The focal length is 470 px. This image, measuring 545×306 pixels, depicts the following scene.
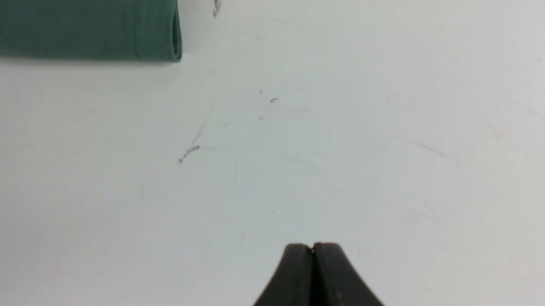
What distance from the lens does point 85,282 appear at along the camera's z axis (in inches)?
13.30

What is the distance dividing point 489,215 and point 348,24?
142mm

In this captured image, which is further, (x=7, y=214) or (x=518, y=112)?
(x=7, y=214)

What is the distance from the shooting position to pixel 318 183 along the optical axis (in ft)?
0.972

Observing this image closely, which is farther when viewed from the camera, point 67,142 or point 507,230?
point 67,142

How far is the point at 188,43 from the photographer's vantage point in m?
0.307

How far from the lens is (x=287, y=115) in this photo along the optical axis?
0.297 m

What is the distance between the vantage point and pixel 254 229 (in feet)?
1.009

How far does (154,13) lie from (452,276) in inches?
9.31

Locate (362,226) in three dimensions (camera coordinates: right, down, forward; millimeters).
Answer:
(56, 46, 292)

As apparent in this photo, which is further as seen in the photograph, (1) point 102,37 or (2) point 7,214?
(2) point 7,214

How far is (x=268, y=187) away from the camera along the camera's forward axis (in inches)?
11.95

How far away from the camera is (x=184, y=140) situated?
0.313 metres

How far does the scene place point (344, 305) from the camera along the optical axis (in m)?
0.084

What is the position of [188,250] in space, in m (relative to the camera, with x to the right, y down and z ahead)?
(-0.056, 0.066, 0.319)

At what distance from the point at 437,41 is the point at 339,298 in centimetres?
22.6

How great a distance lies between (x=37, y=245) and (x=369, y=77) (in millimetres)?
259

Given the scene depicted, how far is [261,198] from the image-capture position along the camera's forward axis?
1.001 feet

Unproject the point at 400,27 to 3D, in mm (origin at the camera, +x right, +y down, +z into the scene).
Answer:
(76, -75, 278)

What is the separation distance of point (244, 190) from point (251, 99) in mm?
59

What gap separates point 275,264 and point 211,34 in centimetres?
15.4
